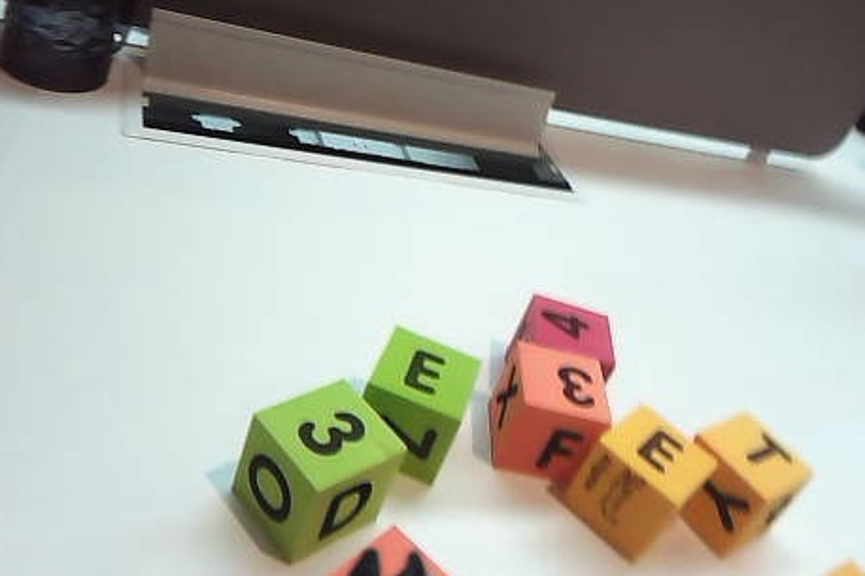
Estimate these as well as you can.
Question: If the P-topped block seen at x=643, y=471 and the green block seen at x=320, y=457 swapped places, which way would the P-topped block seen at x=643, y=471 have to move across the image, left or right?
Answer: left

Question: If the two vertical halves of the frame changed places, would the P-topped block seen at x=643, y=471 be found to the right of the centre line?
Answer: no

